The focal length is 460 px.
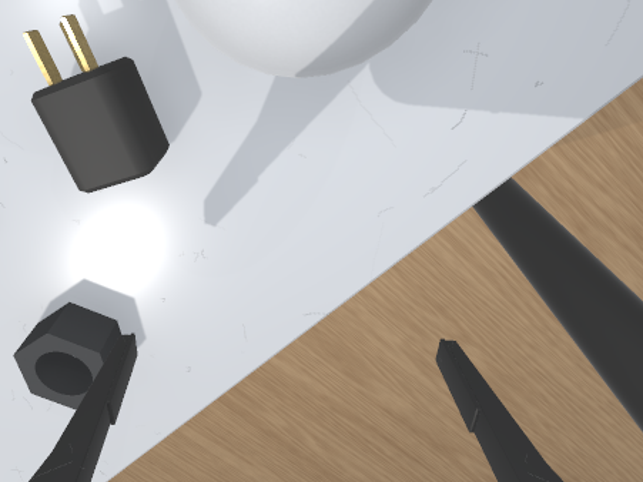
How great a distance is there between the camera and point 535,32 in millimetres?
144

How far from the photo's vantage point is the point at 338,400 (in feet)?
5.207

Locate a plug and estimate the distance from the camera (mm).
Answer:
(97, 114), 121 mm

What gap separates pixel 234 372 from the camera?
0.210 metres

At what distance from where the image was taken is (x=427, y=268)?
1335 millimetres

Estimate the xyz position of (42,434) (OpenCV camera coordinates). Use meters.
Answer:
(-0.149, 0.104, 0.230)

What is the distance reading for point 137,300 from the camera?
188 millimetres

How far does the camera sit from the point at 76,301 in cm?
18.7

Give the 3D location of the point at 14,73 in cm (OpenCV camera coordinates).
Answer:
(-10.4, -5.7, 13.8)

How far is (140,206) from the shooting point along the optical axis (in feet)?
0.544

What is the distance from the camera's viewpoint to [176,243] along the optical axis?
0.573 feet

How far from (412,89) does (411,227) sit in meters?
0.050

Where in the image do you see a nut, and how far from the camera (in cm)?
(62,368), 19.5 cm
